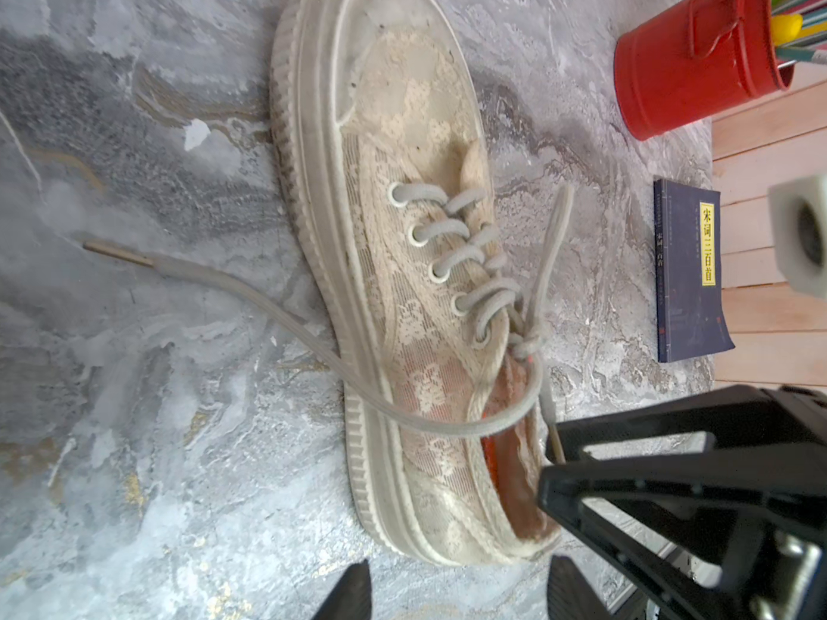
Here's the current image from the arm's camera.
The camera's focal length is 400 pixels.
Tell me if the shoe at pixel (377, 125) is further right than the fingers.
no
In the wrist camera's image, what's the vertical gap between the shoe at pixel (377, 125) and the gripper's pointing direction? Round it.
up 9cm
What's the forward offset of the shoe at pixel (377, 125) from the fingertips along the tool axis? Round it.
about 12cm
